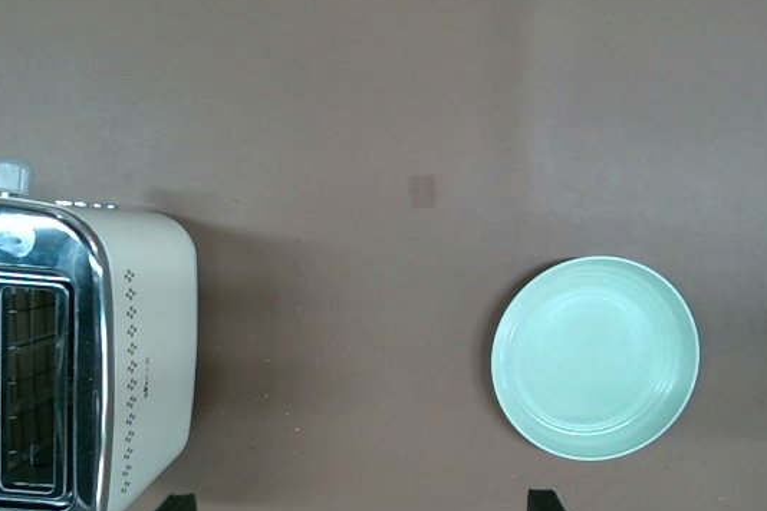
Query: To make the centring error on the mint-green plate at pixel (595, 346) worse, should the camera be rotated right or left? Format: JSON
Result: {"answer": "left"}
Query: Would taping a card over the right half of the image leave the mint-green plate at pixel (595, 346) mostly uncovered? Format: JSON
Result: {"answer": "no"}
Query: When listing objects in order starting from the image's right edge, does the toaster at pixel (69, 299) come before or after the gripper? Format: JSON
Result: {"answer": "after"}
